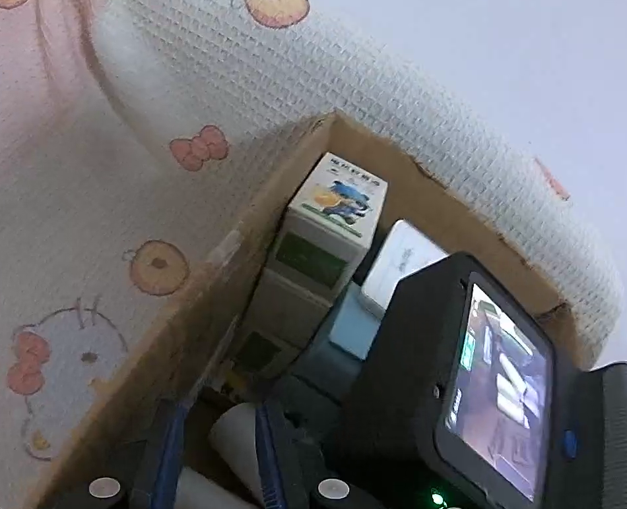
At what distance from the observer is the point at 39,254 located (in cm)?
28.4

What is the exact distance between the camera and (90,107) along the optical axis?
1.051 ft

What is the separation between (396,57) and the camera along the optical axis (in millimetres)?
274

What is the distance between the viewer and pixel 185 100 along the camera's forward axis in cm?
31.0

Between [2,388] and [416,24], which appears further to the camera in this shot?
[416,24]

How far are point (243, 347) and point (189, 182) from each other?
16.1 cm

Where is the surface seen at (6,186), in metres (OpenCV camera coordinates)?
(-0.264, -0.070, 0.280)

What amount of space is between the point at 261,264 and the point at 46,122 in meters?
0.265

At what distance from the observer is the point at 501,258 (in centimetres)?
29.0

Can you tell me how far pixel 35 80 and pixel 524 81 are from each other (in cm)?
44.0

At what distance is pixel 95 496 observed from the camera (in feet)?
0.200

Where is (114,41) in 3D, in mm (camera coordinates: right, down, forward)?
(-154, -187, 278)

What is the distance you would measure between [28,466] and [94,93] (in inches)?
12.60

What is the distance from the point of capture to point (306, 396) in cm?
27.1

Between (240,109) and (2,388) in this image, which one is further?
(240,109)

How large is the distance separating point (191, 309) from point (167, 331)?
1.4 cm

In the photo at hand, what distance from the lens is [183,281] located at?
1.127ft

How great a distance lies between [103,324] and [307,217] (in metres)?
0.188

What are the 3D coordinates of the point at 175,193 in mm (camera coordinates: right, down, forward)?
(-124, -58, 357)

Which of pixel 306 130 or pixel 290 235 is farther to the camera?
pixel 306 130

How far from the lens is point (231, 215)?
0.361 m
